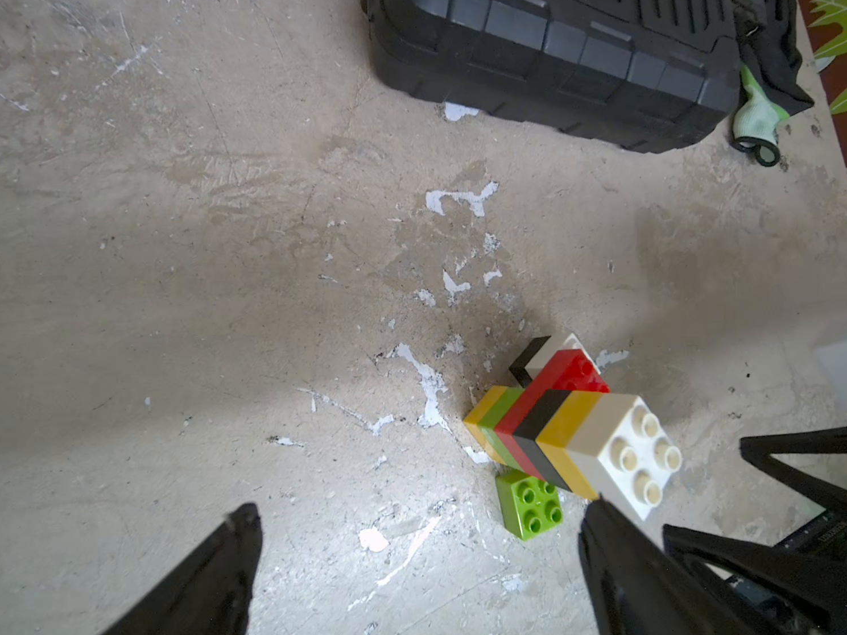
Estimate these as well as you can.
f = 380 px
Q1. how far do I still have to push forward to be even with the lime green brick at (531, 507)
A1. 9.5cm

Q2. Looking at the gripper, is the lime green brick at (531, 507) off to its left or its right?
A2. right

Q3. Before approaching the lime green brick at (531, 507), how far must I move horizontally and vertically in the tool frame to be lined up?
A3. right 6.2cm; down 12.0cm

